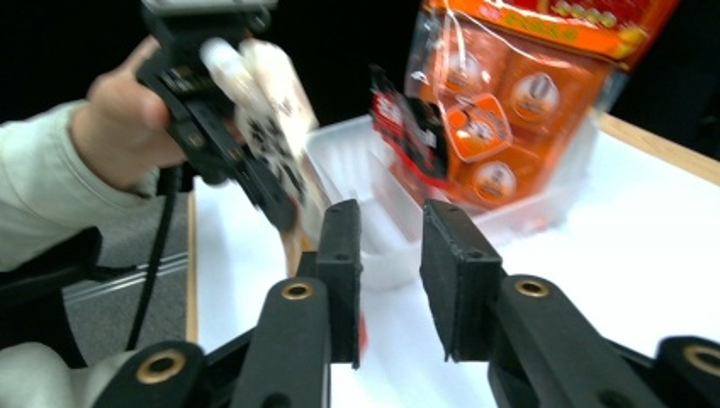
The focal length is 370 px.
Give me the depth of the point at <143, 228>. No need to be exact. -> 148 centimeters
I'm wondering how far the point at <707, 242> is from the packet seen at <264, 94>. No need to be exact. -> 38 centimeters
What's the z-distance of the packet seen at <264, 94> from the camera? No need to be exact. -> 17 centimeters
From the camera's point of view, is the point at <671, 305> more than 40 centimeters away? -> nope
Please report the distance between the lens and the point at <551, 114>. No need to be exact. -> 31 centimeters
